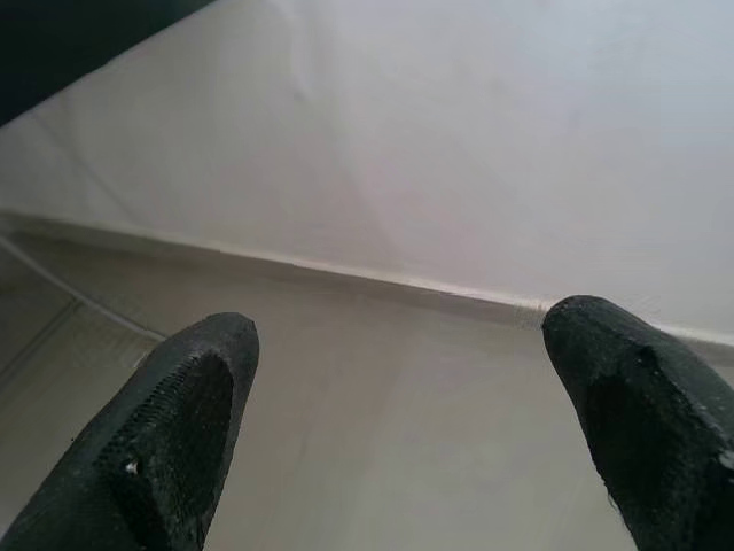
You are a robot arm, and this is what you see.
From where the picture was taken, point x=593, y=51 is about 55.3 cm away.
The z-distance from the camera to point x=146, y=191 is 96.2 cm.
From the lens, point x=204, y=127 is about 80.6 cm away.
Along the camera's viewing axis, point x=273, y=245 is 97.9 cm out.
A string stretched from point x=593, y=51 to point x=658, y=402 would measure 60.6 cm.
